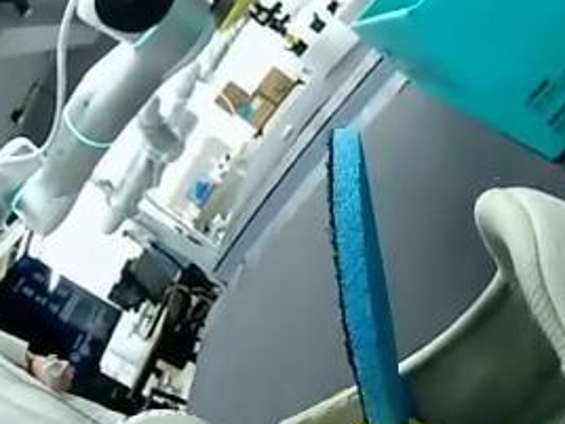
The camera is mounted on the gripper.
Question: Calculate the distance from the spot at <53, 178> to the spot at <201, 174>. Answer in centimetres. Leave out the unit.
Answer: 423

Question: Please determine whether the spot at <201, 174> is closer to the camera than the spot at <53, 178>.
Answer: nope

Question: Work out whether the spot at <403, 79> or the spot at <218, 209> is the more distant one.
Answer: spot at <218, 209>

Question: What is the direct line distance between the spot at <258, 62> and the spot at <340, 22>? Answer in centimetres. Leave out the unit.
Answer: 269

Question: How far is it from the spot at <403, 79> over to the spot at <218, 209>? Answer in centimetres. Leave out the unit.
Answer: 403

